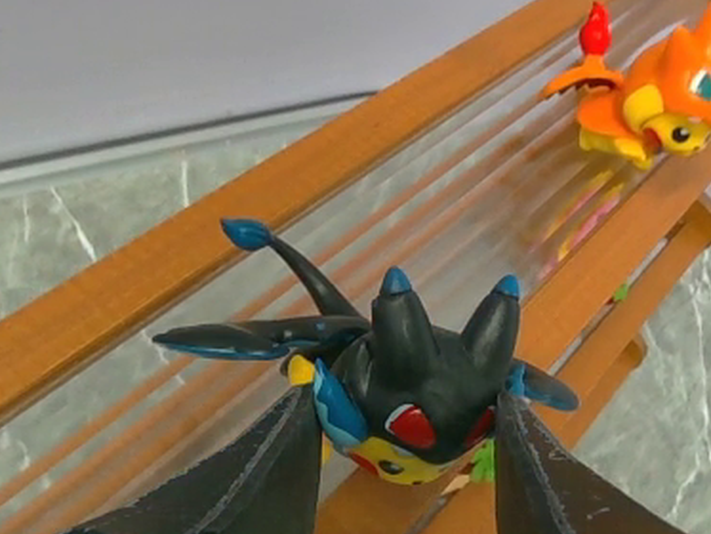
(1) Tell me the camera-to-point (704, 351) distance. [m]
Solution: 0.632 meters
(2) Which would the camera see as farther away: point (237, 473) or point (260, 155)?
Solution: point (260, 155)
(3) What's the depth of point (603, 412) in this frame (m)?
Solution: 0.569 meters
